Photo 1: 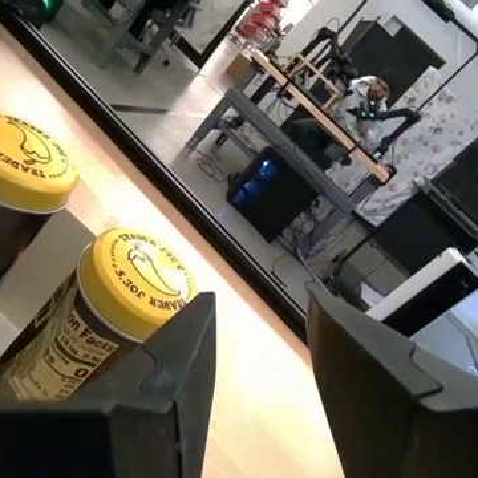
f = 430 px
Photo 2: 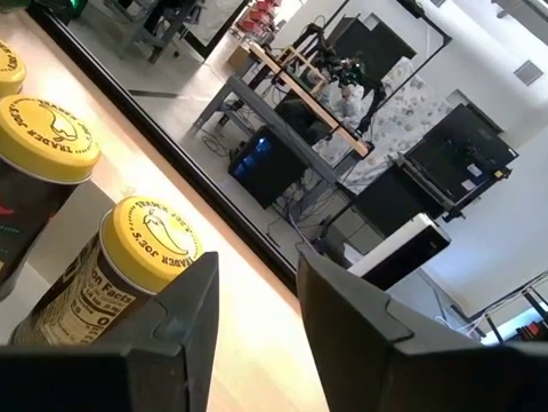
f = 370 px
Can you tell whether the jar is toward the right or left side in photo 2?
Left

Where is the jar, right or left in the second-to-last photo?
Left

